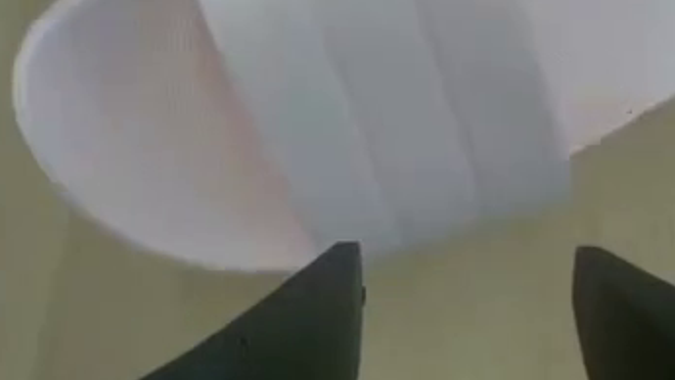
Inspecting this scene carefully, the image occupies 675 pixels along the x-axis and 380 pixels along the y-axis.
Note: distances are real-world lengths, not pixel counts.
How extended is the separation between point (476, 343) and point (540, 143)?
228mm

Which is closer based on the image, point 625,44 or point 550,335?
point 625,44

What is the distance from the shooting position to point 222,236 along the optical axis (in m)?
0.182

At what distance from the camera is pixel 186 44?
0.183 metres

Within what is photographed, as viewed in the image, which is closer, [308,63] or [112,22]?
[308,63]

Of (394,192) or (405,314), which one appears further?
(405,314)

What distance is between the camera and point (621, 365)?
8.3 centimetres

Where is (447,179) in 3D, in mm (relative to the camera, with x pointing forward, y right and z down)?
(163, 29, -3)

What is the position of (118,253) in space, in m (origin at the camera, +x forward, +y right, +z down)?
(0.347, -0.113, 0.033)

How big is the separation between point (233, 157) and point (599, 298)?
0.116 m

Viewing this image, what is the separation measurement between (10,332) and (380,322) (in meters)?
0.191

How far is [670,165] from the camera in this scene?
14.49 inches

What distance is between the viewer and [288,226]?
7.15 inches

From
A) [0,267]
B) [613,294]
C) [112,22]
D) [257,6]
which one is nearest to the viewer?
[613,294]

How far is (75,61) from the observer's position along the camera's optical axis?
6.91 inches

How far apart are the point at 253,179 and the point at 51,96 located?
5.6 centimetres

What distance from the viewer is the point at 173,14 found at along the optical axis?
18.2cm

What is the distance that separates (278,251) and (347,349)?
9.6 centimetres

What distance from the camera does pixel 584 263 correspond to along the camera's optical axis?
99mm

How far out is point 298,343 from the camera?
0.071m

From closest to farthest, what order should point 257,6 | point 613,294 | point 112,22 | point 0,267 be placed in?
point 613,294
point 257,6
point 112,22
point 0,267

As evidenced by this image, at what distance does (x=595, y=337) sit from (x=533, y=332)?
289 mm

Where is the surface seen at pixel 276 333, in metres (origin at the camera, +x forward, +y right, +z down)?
(0.073, -0.007, 0.016)
